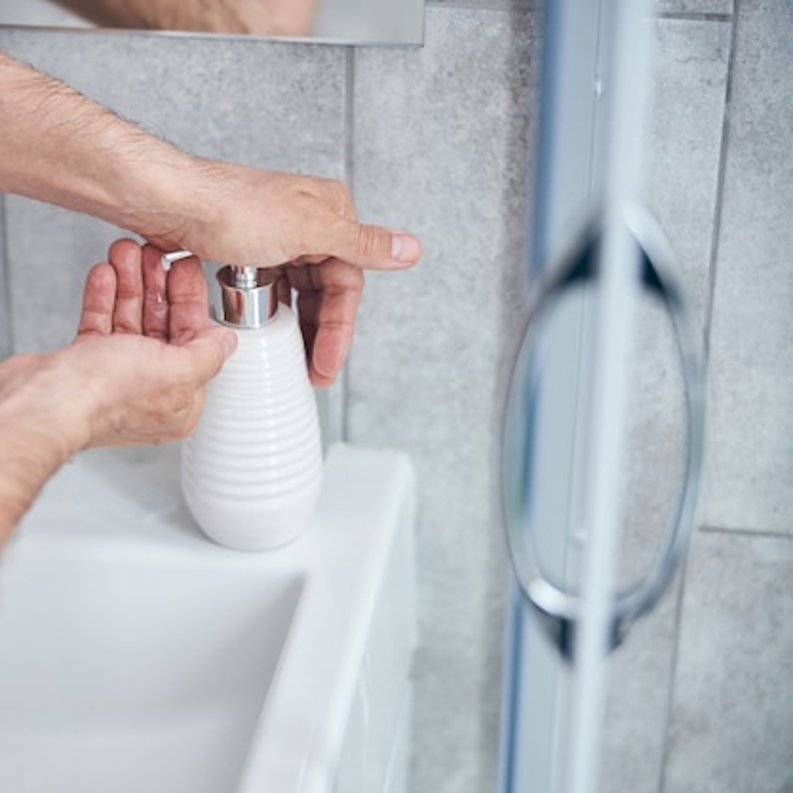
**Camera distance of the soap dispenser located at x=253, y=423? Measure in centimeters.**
124.2 cm

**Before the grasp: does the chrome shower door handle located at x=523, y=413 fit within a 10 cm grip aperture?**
yes

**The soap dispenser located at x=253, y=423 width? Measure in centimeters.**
6.6 cm

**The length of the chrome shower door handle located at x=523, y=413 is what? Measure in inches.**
7.4 in

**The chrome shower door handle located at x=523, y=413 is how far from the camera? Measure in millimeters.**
964 mm

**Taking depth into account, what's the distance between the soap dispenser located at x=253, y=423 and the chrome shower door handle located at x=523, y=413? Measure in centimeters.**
29.9 cm

